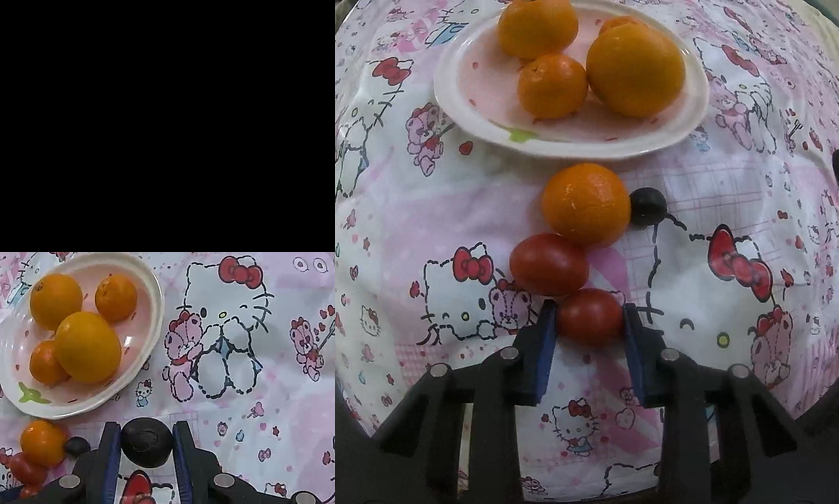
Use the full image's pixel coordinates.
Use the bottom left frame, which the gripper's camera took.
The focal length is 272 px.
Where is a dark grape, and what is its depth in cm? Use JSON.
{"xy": [147, 441], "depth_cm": 11.2}
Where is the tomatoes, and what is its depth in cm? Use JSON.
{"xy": [28, 467], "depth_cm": 21.3}
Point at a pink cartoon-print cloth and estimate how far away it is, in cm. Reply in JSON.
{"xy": [311, 342], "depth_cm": 19.4}
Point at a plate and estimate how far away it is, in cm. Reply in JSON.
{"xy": [147, 280], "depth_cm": 26.2}
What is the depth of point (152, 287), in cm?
25.4
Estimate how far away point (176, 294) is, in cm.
25.1
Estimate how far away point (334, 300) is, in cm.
19.0
